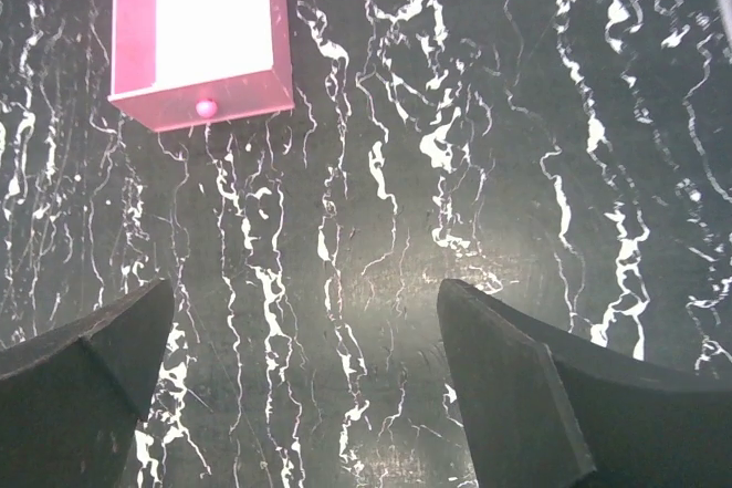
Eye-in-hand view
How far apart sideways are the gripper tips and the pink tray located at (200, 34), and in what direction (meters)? 0.100m to the left, more or less.
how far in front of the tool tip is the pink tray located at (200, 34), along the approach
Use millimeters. Around 386mm to go.
